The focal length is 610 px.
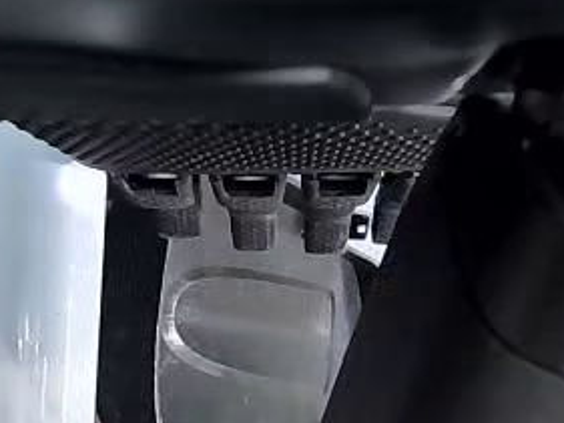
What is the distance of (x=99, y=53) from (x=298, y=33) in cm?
1.8

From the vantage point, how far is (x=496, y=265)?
0.149 ft

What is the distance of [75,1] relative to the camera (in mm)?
51

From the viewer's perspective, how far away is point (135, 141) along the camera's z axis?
85 mm

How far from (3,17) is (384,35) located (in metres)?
0.031

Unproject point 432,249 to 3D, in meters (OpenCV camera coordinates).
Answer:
(0.012, 0.003, 0.049)

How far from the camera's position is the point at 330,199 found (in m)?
0.134

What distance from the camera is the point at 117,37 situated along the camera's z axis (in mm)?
54

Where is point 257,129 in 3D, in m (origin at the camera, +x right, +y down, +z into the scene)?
(-0.003, -0.009, 0.074)

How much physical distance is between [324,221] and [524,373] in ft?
0.332

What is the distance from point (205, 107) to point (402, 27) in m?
0.022

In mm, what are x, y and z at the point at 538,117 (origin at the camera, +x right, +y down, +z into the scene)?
(21, -7, 50)

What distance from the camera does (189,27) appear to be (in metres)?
0.052

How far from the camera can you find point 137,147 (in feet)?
0.285

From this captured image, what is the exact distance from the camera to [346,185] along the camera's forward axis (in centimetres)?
12.7

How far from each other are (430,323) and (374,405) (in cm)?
1.0

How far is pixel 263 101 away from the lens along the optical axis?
60mm
